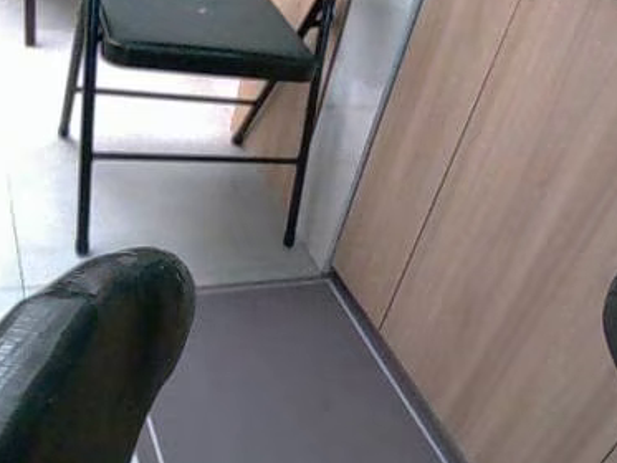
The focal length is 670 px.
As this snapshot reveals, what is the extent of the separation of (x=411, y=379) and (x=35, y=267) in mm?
719

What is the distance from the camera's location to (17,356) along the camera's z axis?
68 mm

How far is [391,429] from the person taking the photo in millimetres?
1128

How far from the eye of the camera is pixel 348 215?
1443 millimetres

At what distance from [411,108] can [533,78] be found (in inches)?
12.23

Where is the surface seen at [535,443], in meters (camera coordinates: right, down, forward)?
(0.330, 0.309, 0.960)

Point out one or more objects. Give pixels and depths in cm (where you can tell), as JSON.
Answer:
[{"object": "wooden cabinet", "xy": [586, 209], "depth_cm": 86.0}, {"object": "black folding chair", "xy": [204, 14]}]

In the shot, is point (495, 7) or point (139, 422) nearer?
point (139, 422)

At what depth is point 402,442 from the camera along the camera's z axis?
1114mm

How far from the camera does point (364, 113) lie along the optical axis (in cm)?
135.2

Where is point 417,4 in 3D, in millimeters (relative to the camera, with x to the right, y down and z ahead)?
(195, -408, 1175)

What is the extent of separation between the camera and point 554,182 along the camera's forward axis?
35.68 inches

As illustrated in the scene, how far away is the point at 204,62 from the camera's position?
53.13 inches

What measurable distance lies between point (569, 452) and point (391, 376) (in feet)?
1.303

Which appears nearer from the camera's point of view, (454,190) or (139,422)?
(139,422)

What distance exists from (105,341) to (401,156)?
1.198m

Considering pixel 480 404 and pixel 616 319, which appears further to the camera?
pixel 480 404

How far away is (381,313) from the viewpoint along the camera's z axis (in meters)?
1.335
